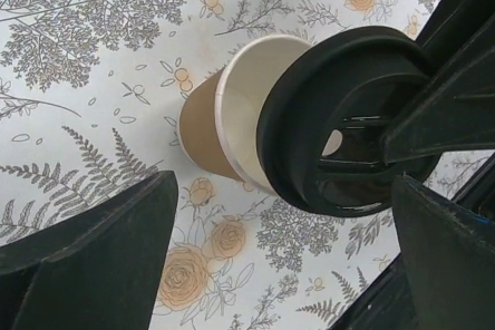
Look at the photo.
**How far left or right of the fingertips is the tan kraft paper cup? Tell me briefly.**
It's 4 cm to the left.

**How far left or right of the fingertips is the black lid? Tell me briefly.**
It's 2 cm to the right.

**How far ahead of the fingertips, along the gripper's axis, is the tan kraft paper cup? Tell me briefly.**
Close to 6 cm.

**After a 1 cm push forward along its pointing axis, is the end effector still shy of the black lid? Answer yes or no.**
yes

